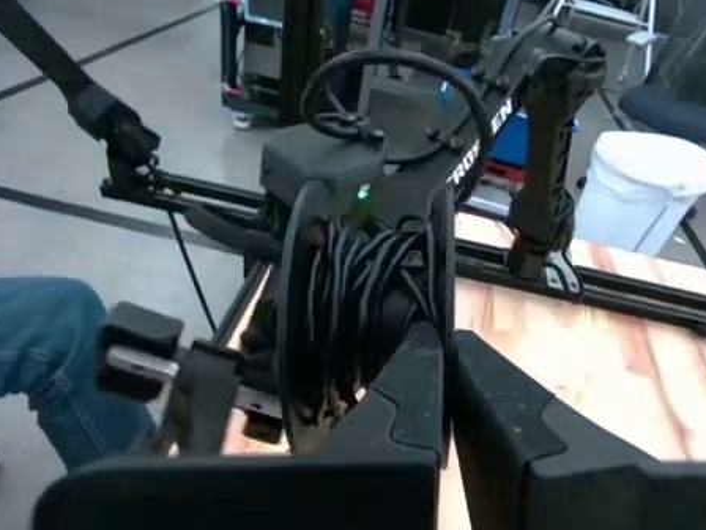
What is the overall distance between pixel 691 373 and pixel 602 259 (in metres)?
0.242

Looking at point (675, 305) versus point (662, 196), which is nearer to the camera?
point (675, 305)

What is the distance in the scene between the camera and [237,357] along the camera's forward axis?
26.2 centimetres

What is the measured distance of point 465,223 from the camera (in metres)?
0.862

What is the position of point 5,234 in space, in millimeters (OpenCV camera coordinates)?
(-1183, -106, 1843)

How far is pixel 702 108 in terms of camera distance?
2499 mm

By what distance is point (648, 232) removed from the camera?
5.852 feet

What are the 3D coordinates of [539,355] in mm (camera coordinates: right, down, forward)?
(242, 117, 640)

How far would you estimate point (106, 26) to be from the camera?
355.1 cm

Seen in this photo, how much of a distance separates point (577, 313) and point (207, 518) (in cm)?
76.3

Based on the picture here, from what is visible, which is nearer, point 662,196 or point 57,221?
point 662,196

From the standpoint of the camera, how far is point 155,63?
3.212m

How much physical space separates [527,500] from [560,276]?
728 millimetres

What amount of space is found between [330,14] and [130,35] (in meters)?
1.869

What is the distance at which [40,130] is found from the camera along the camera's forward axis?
241.2 centimetres

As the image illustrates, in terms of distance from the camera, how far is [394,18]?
2964 millimetres

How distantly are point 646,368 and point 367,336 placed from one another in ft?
2.176

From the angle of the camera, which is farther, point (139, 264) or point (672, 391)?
point (139, 264)

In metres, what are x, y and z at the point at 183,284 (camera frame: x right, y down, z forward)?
(-0.561, 0.066, 1.761)

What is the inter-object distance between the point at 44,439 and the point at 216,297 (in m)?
0.619

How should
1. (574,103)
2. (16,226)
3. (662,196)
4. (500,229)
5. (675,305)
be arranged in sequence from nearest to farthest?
1. (574,103)
2. (675,305)
3. (500,229)
4. (662,196)
5. (16,226)

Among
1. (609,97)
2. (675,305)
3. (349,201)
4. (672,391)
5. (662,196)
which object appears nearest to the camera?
(349,201)

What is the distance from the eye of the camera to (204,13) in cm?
415.6
